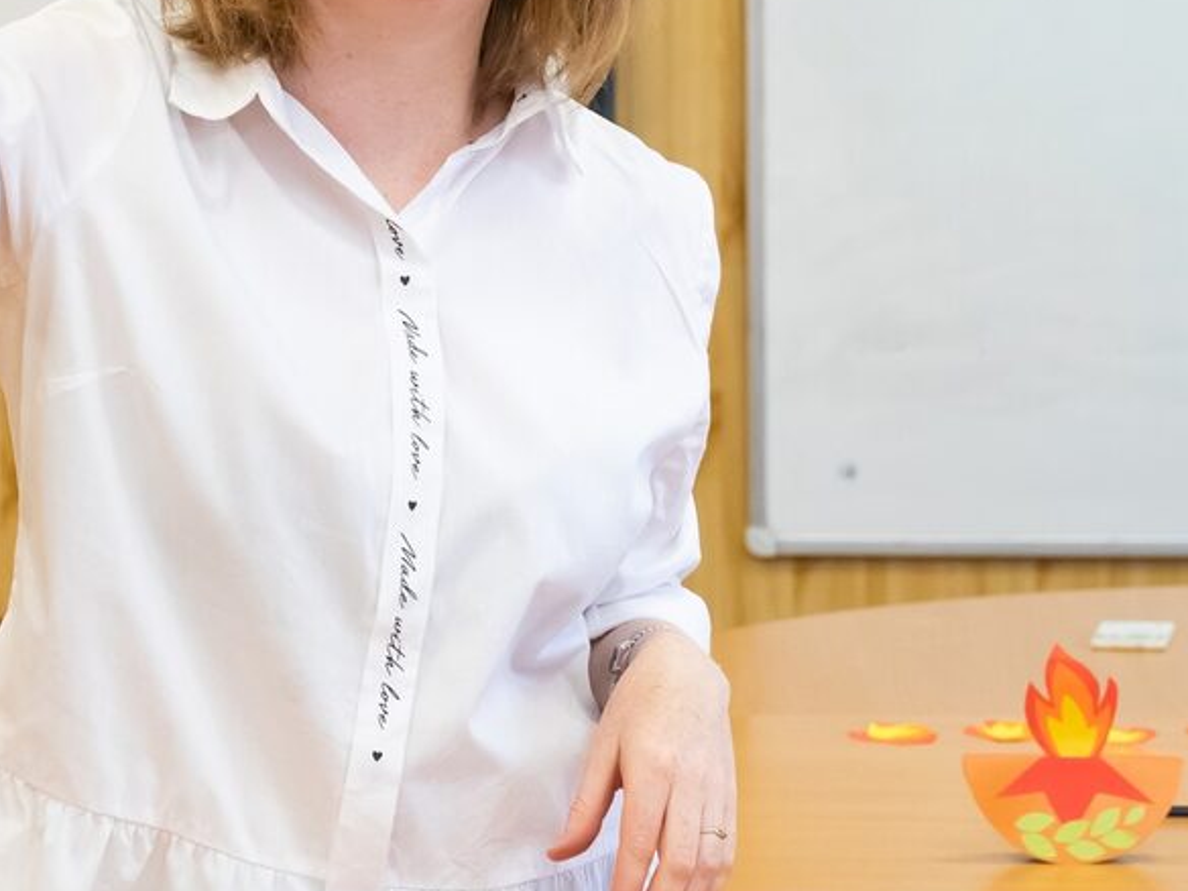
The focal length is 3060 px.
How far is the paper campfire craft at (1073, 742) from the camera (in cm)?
202.5
